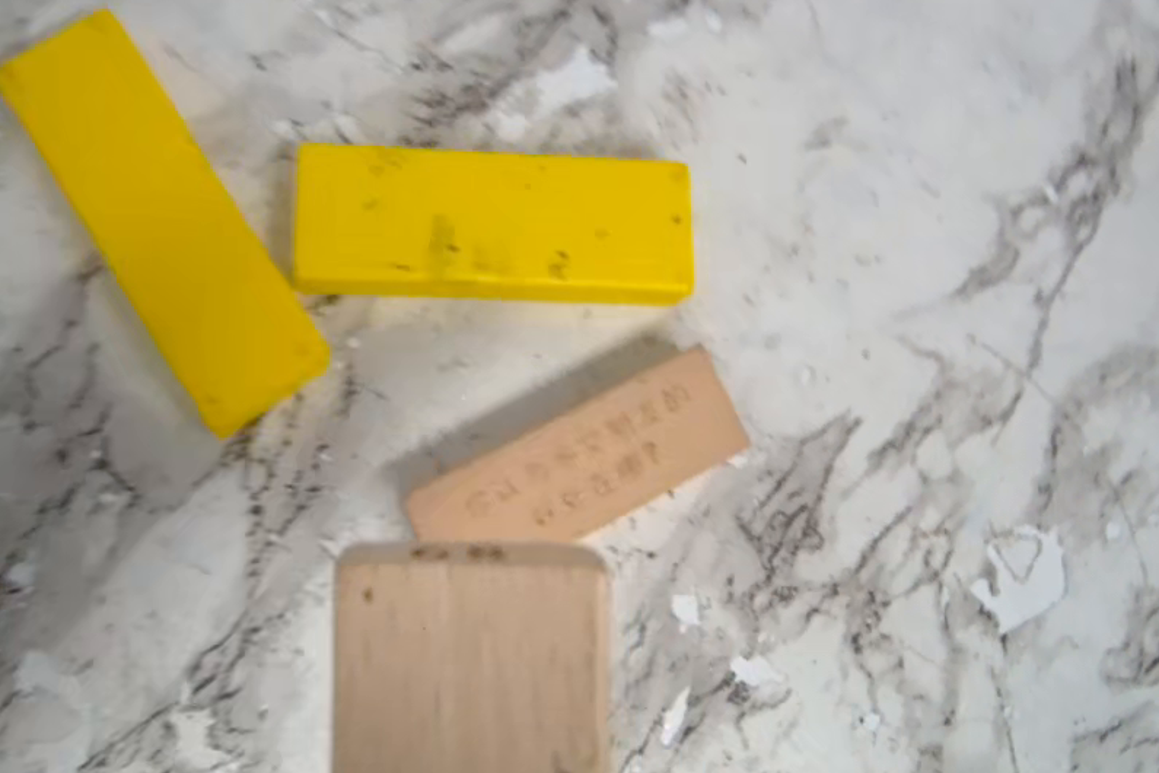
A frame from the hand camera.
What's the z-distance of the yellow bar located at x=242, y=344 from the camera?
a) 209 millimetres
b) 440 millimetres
a
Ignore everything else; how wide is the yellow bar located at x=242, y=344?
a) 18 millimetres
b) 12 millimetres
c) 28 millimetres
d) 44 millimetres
c
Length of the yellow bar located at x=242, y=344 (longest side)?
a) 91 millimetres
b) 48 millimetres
a
